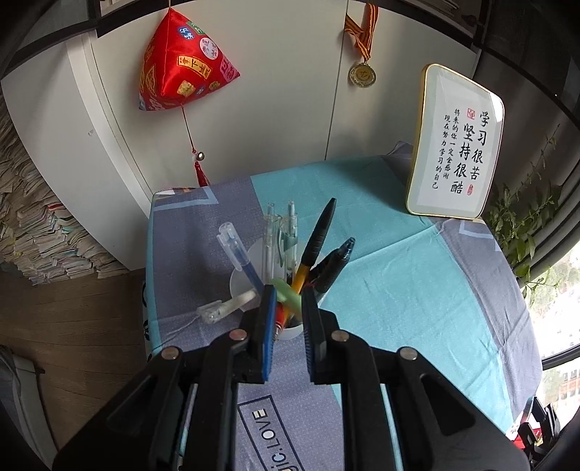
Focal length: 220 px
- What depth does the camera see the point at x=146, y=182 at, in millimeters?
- 497 mm.
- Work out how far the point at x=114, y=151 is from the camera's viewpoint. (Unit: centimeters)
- Estimated at 35.1 cm.
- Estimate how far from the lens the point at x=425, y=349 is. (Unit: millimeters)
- I'd estimate 208 mm.
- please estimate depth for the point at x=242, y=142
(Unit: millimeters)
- Depth: 503 mm.
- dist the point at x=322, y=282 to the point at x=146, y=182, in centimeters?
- The distance is about 57.4 cm.
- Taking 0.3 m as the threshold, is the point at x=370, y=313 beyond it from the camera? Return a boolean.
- false
